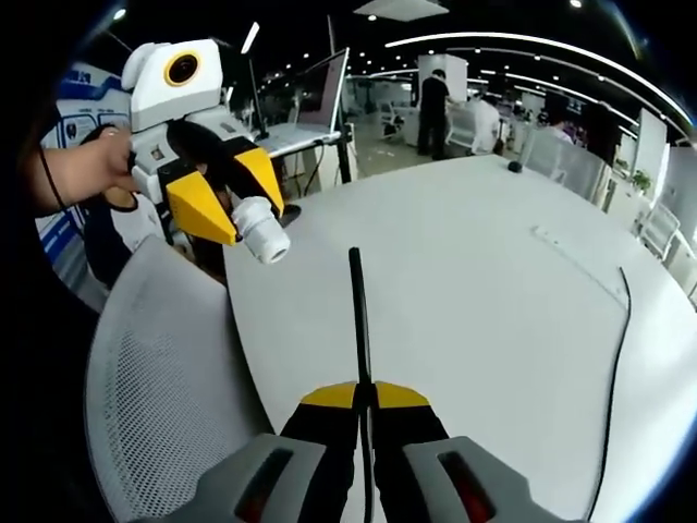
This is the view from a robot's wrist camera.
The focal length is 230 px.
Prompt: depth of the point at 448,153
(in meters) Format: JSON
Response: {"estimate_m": 2.794}

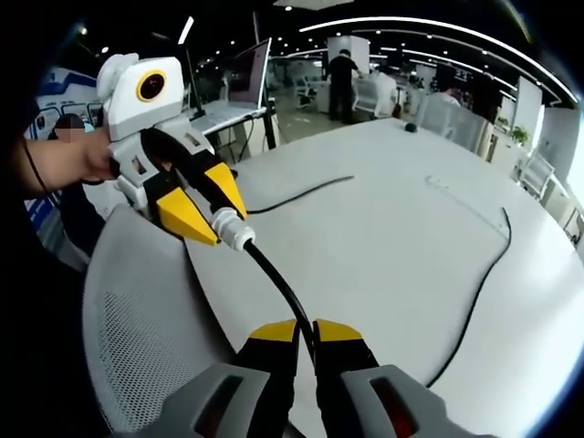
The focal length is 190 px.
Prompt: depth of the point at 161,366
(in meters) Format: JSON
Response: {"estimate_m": 0.133}

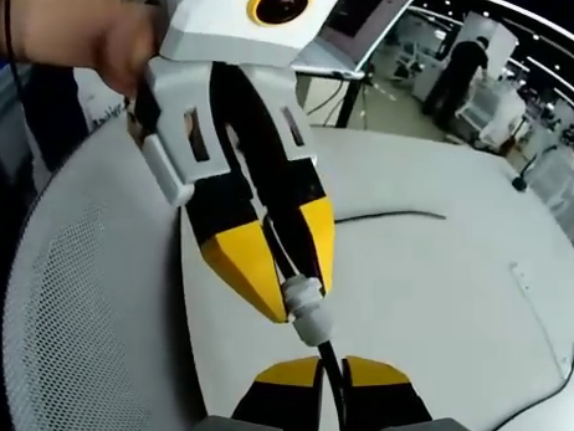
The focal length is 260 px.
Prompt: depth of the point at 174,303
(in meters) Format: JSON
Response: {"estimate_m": 0.278}

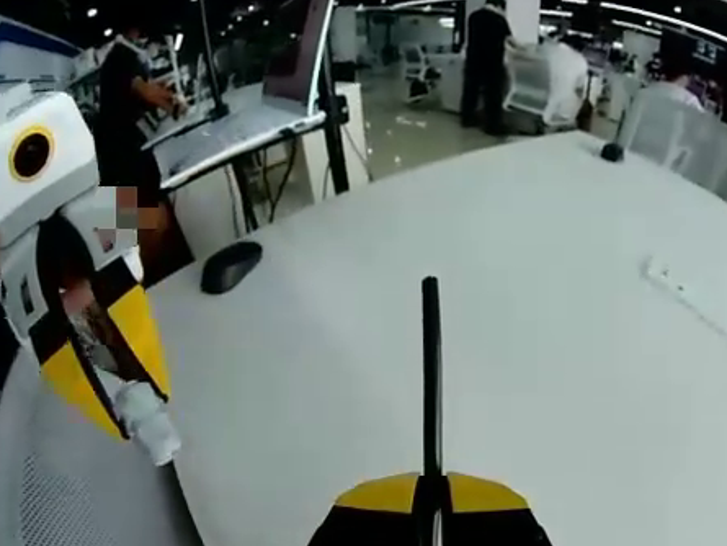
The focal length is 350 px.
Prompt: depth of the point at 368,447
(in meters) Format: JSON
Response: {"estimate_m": 0.250}

